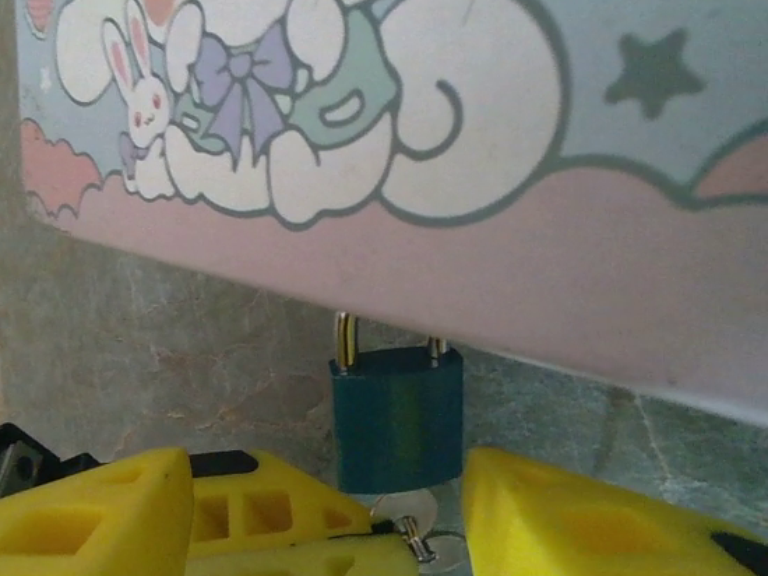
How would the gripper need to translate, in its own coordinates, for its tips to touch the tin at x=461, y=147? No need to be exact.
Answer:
1 cm to the right, 6 cm up and 2 cm back, gripper frame.
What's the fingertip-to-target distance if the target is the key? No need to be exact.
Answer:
Around 3 cm to the key.
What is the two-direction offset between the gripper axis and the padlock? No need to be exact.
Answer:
I'd say 1 cm to the right and 1 cm up.
